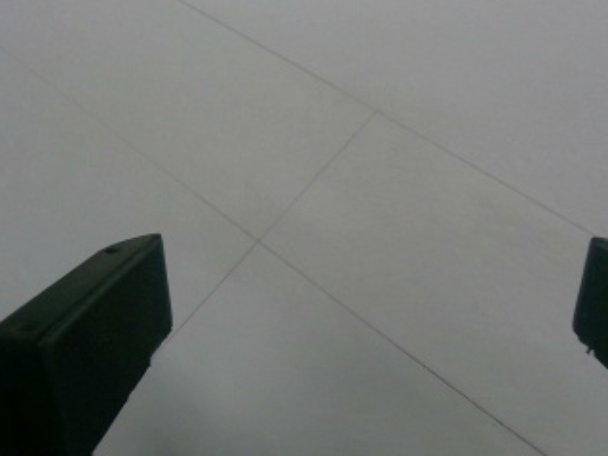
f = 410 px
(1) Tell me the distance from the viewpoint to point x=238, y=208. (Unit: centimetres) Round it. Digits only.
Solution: 20
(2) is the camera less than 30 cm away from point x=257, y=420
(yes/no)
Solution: Yes.
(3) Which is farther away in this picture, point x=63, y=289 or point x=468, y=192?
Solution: point x=468, y=192
